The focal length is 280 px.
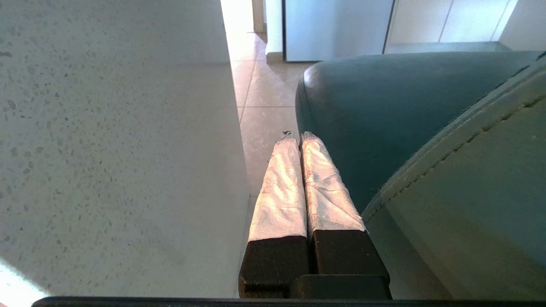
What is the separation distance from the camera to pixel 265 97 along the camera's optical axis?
5.141ft

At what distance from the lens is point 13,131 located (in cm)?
18.6

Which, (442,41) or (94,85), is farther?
(442,41)

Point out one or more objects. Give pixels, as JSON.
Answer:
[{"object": "stool", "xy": [383, 127]}]

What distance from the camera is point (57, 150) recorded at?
225 mm

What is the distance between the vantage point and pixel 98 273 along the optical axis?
0.276 meters

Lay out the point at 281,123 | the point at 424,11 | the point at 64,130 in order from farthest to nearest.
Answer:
the point at 424,11 → the point at 281,123 → the point at 64,130

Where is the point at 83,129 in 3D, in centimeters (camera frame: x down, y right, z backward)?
(-2.5, -17.9, -25.3)

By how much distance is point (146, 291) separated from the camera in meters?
0.375

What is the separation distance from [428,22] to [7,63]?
86.62 inches

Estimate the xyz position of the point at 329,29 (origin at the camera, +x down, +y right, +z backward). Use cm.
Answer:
(-79.5, 33.7, -172.3)

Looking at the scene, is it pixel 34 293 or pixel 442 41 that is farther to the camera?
pixel 442 41

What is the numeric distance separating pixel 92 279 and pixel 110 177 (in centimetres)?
10.3

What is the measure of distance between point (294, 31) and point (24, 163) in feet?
5.647

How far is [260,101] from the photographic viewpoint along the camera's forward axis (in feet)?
5.062

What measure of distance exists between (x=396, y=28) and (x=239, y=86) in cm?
112.6

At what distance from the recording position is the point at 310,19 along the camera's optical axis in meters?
1.662

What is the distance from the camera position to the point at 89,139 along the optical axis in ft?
0.859
